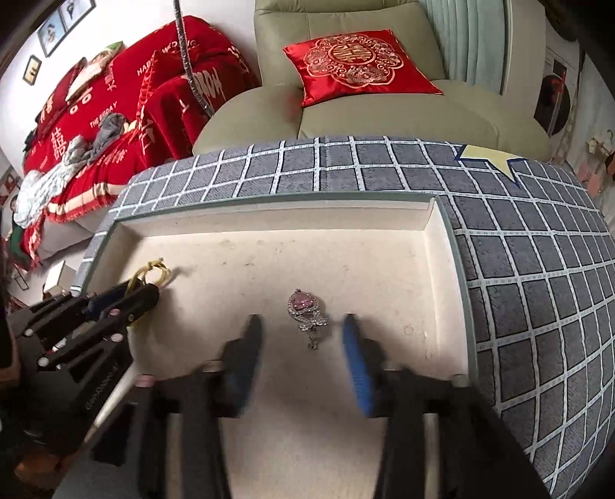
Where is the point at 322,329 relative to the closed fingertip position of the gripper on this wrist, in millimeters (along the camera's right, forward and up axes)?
(11, 3, -2)

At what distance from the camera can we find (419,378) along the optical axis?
0.238 ft

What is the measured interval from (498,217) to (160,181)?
39.1cm

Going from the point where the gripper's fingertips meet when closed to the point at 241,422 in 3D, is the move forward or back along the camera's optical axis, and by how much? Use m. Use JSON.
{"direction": "back", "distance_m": 0.019}

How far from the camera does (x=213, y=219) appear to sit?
0.570 ft

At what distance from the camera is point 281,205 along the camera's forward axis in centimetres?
15.6

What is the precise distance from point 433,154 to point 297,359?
23.6 centimetres

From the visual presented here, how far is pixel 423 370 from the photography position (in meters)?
0.109

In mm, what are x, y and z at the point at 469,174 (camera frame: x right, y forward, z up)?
(170, 182, 88)

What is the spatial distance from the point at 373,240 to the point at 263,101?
570 millimetres

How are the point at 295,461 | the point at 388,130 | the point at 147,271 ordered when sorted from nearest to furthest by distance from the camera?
the point at 295,461 < the point at 147,271 < the point at 388,130

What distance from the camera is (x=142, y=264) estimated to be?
188 mm

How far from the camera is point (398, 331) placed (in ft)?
0.408

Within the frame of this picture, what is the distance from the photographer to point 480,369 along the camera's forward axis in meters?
0.101

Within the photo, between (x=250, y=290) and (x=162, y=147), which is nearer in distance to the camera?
(x=250, y=290)

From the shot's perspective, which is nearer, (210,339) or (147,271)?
(210,339)

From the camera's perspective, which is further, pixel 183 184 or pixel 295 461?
pixel 183 184

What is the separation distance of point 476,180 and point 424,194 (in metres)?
0.111

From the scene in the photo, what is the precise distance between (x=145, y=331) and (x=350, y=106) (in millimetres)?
602

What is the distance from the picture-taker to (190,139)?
604 mm

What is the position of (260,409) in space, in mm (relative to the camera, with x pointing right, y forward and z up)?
(-23, 113, -83)

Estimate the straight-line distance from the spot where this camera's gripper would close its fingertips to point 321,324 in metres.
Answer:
0.011

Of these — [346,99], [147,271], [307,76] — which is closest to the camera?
[147,271]

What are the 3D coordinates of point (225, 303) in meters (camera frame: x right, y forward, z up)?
(-0.051, 0.152, -0.027)

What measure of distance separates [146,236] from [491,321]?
30.2 centimetres

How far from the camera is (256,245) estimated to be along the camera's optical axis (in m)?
0.172

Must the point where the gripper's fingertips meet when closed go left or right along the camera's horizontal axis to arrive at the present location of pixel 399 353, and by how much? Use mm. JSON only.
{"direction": "right", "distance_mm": 54}
